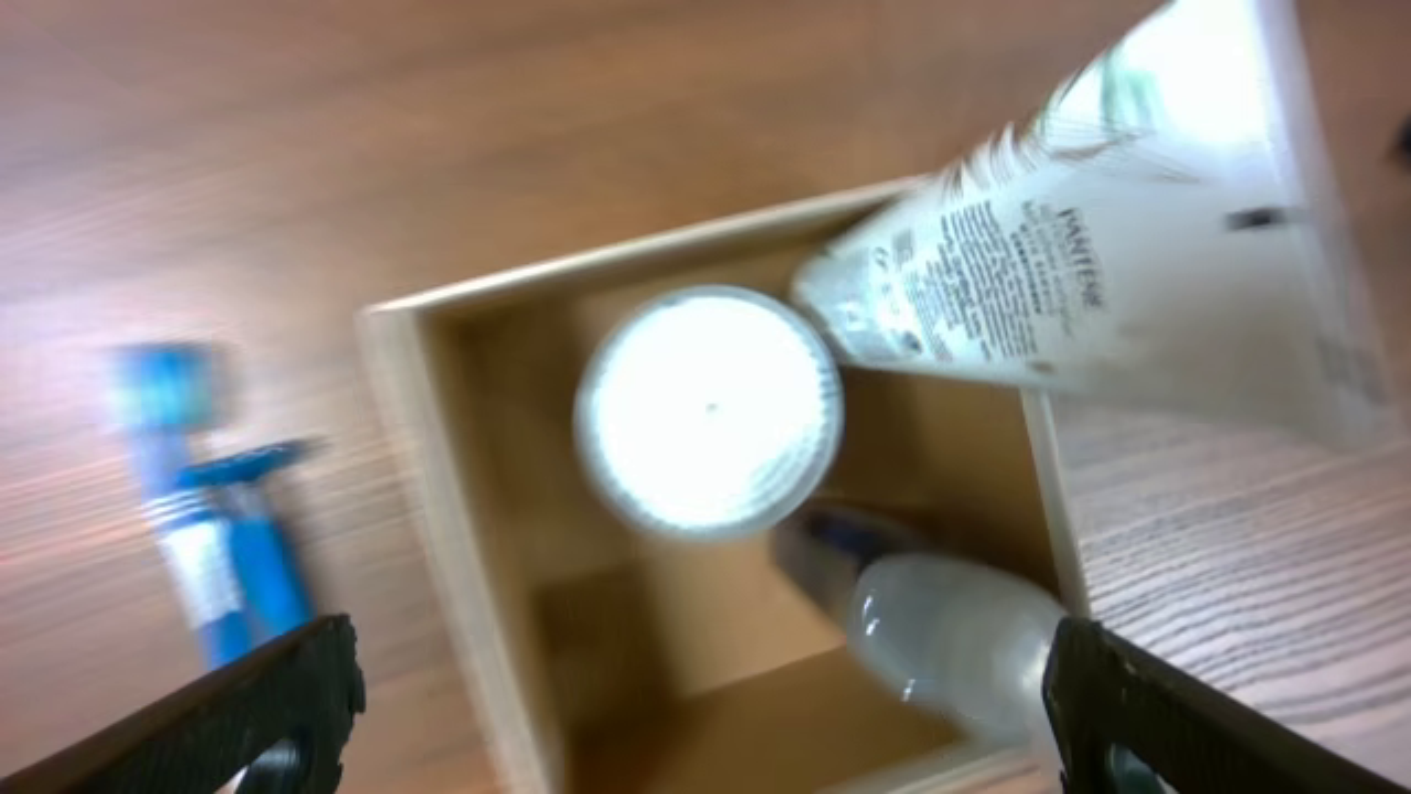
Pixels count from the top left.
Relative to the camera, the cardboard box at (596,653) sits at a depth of 0.303 m.
